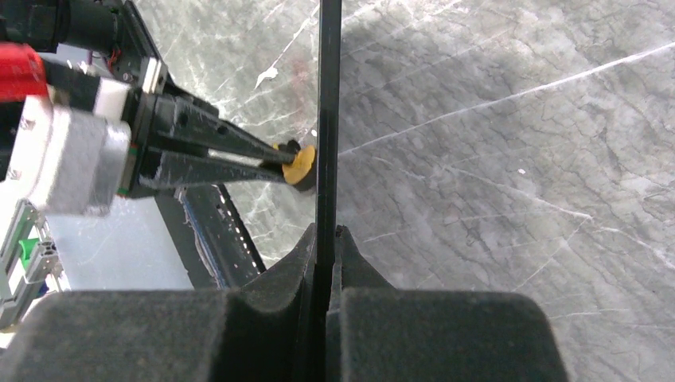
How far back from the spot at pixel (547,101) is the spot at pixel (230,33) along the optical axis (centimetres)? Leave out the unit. 15.2
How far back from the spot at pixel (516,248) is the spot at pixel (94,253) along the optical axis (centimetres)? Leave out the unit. 36.1
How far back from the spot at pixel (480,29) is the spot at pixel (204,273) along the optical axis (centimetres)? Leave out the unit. 18.1
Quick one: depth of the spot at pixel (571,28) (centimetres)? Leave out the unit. 20.2
